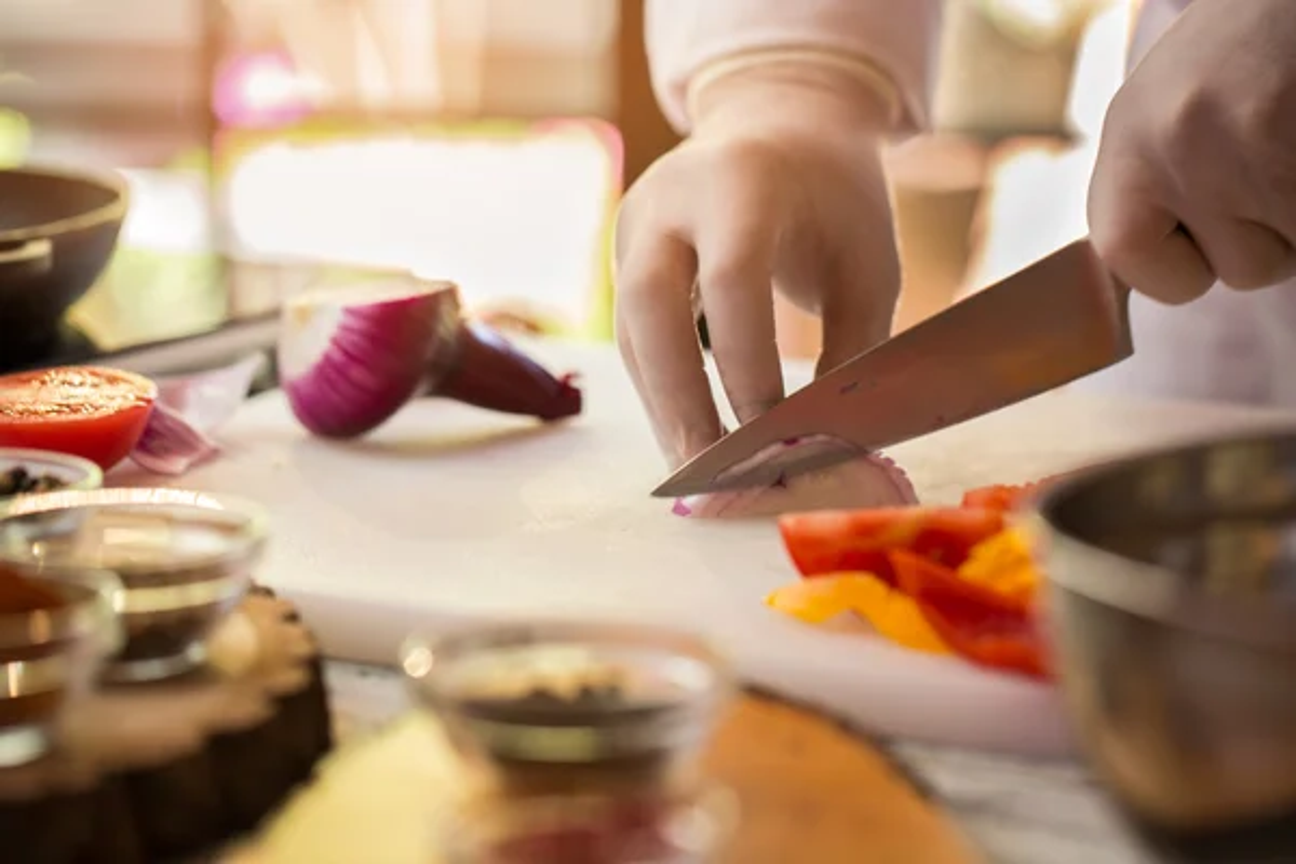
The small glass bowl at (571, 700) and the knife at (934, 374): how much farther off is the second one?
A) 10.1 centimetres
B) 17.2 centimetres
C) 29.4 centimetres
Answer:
C
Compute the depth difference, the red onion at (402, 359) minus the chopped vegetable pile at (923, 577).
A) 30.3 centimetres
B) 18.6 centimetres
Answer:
A
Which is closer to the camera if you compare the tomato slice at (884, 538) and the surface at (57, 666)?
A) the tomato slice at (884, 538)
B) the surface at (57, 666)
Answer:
B
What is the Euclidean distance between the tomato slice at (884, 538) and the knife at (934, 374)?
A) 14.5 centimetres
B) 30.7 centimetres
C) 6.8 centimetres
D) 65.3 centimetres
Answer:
A
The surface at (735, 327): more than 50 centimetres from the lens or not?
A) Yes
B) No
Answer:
A
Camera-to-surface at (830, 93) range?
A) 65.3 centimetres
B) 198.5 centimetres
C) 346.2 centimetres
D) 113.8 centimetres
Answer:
D
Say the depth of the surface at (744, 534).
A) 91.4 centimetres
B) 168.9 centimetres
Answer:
A
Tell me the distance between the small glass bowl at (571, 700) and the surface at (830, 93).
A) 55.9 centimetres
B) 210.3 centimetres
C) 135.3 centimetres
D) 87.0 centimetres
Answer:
A
